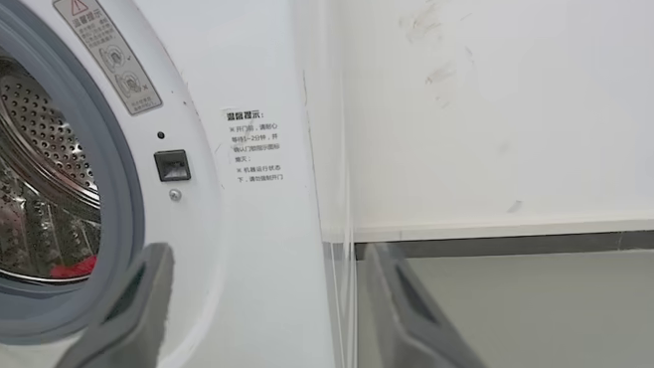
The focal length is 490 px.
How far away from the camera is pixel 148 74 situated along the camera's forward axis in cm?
30.3

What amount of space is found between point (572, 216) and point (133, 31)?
2.906ft

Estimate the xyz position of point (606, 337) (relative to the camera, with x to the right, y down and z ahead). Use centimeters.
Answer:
(42.8, 23.7, 79.1)

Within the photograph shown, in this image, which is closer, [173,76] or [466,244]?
[173,76]

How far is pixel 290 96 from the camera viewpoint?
0.29m

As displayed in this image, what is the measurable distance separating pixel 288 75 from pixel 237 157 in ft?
0.20

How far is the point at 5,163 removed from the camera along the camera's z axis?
596 millimetres

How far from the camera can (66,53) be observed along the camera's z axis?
0.30m

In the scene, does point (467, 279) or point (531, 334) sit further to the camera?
point (467, 279)

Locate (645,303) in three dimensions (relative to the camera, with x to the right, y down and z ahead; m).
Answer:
(0.516, 0.197, 0.849)

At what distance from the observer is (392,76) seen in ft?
2.85

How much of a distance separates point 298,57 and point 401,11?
1.948 ft

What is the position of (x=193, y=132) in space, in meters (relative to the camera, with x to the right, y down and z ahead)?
(-0.088, -0.034, 0.318)

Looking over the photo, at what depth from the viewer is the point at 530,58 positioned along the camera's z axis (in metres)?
0.84

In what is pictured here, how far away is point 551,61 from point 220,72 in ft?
2.32

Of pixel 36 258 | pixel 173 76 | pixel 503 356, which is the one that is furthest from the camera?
pixel 503 356

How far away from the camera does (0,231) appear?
539 mm

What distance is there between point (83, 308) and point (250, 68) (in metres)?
0.26

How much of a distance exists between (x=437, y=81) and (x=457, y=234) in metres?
0.30

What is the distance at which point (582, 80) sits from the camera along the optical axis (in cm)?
85.3

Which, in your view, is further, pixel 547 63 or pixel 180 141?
pixel 547 63

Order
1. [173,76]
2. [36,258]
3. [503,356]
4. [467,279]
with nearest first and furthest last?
1. [173,76]
2. [36,258]
3. [503,356]
4. [467,279]

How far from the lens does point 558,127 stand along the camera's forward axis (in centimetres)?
88.9
